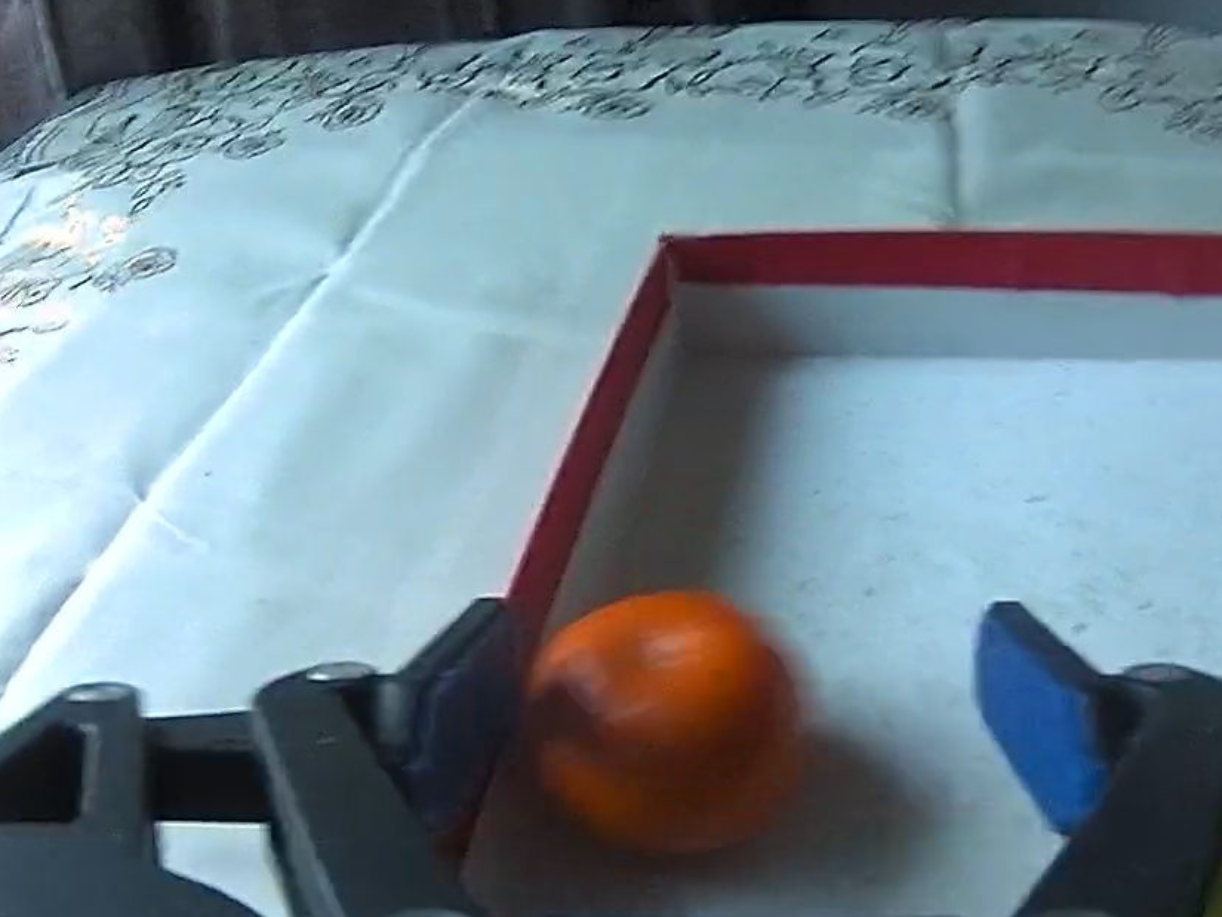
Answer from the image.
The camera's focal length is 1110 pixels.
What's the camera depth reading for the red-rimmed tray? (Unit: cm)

26.4 cm

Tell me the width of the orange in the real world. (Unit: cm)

4.3 cm

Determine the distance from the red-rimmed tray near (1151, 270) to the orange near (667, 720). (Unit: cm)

17.3 cm

